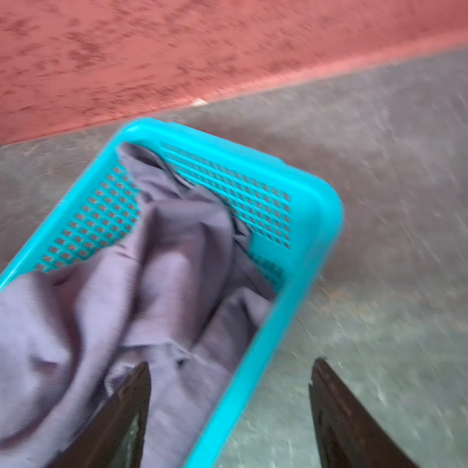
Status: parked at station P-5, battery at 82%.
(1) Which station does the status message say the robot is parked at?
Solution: The robot is parked at station P-5.
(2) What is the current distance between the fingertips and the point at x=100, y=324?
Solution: Around 14.6 cm
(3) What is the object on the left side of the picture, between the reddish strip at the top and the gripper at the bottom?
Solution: It is a turquoise plastic basket with a greyish-purple cloth in it.
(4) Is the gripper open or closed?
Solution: It is open.
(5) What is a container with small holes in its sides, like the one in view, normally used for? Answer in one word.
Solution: Storage
